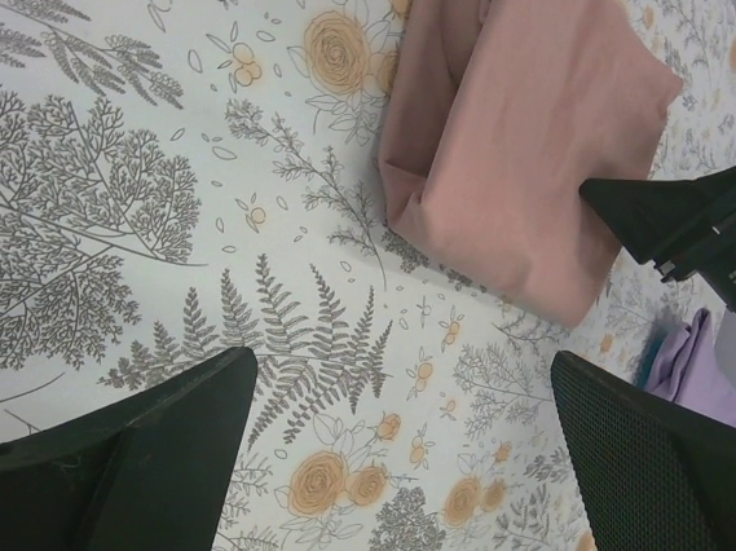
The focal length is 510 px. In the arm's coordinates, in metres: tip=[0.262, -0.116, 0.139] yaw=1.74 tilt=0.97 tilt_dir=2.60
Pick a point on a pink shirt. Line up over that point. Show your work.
Pink shirt: pixel (518, 140)
Where the gripper would land: (220, 298)
Error right in the picture ≈ 0.162 m
Error up in the picture ≈ 0.080 m
Picture right, in the arm's axes = (cos(yaw), sin(yaw)) = (cos(1.74), sin(1.74)) = (-0.168, 0.986)
Picture up, in the arm's axes = (-sin(yaw), cos(yaw)) = (-0.986, -0.168)
Move = error right × picture right + error up × picture up = 0.162 × (-0.168, 0.986) + 0.080 × (-0.986, -0.168) = (-0.106, 0.146) m
New position = tip + move = (0.262, -0.116) + (-0.106, 0.146) = (0.156, 0.030) m
Length of the move = √((-0.106)² + 0.146²) = 0.180 m
Lined up before the move (within 0.02 m)? 0.180 ≥ 0.02, so no
